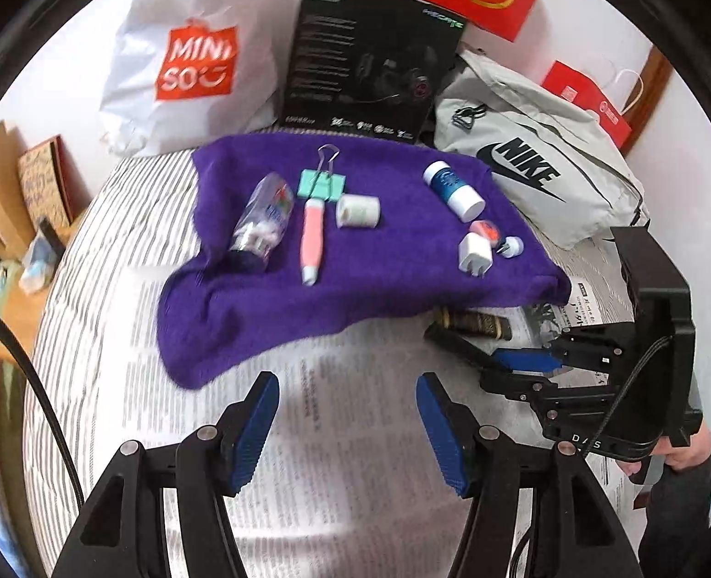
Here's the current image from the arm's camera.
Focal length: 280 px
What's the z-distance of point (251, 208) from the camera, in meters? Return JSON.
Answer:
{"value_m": 0.191}
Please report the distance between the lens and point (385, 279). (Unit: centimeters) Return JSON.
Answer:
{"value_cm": 18.6}
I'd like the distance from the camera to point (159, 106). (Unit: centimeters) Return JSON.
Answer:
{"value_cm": 20.1}
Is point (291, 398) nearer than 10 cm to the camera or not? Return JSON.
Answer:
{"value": false}
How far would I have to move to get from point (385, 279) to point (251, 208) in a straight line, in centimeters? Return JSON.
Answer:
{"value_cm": 10.9}
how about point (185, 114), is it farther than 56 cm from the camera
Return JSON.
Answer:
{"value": false}
